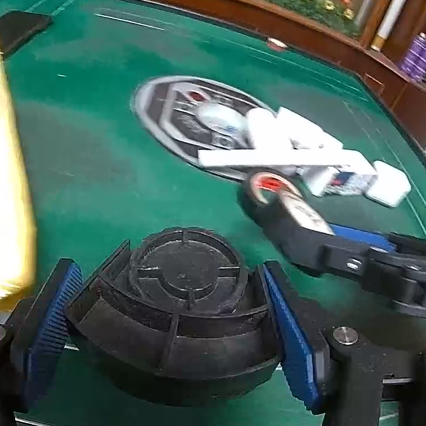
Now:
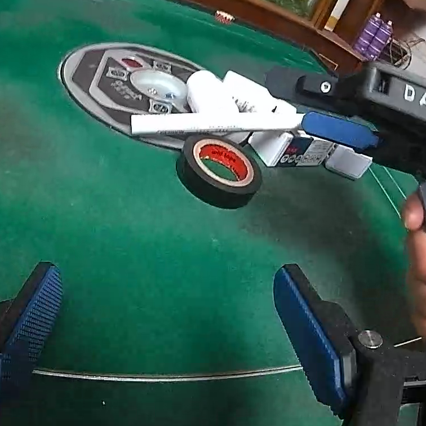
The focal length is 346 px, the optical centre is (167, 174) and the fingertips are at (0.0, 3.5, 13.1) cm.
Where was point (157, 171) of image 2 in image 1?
[222, 200]
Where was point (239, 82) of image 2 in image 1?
[291, 118]
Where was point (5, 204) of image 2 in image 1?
[95, 226]
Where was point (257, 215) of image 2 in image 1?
[305, 240]
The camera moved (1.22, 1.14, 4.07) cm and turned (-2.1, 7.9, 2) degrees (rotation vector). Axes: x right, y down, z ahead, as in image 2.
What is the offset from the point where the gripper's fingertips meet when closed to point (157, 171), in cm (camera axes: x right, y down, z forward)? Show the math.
In image 1: (222, 200)
Lens distortion: small
Corrected for the turn = (222, 200) rotated by (2.1, -7.9, -2) degrees = (174, 186)
Disparity in x = 174 - 157 = 17 px
Pixels from centre = 174 - 167 = 7 px
Depth = (focal length * move right - pixels from centre * move ahead) / disparity = (346 * 1.22 - 7 * 4.07) / 17 = (422.12 - 28.49) / 17 = 393.63 / 17 = 23.2 cm
Right of the camera = (x - centre x) * depth / focal length = (157 - 167) * 23.2 / 346 = -0.7 cm
Down from the camera = (y - centre y) * depth / focal length = (171 - 174) * 23.2 / 346 = -0.2 cm
From the fingertips = (right, down, depth) - fingertips = (-0.7, -0.2, 23.2) - (0.0, 3.5, 13.1) = (-0.7, -3.7, 10.1) cm
Would closing now pinch that exact spot? no
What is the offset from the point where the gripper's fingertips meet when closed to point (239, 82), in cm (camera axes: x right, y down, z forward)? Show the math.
In image 1: (291, 118)
Lens distortion: small
Corrected for the turn = (291, 118) rotated by (2.1, -7.9, -2) degrees = (238, 104)
Disparity in y = 104 - 82 = 22 px
Pixels from centre = 104 - 174 = -70 px
Depth = (focal length * move down - pixels from centre * move ahead) / disparity = (346 * 1.14 - (-70) * 4.07) / 22 = (394.44 - (-284.9)) / 22 = 679.34 / 22 = 30.9 cm
Right of the camera: about 6.7 cm
Down from the camera: about -8.6 cm
From the fingertips = (right, down, depth) - fingertips = (6.7, -8.6, 30.9) - (0.0, 3.5, 13.1) = (6.7, -12.1, 17.8) cm
Would closing now pinch that exact spot? no
